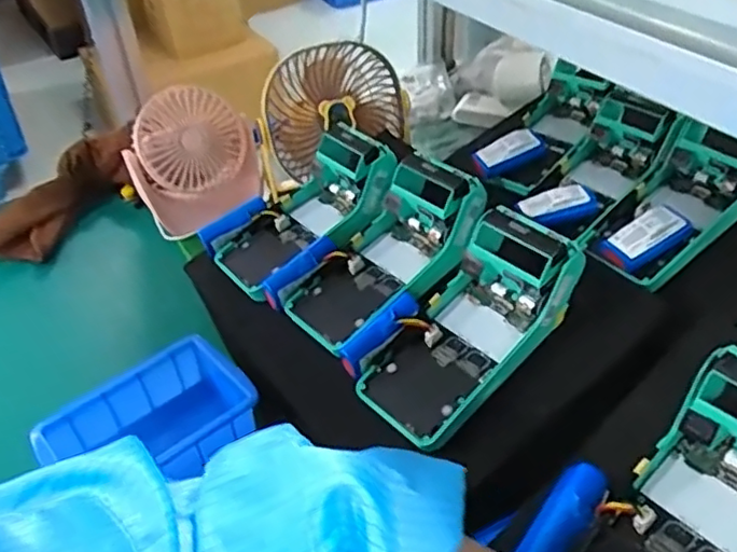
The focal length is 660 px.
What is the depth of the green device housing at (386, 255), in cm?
52.6
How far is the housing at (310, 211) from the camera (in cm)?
58.2
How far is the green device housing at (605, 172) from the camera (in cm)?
59.7
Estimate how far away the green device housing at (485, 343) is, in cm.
46.5
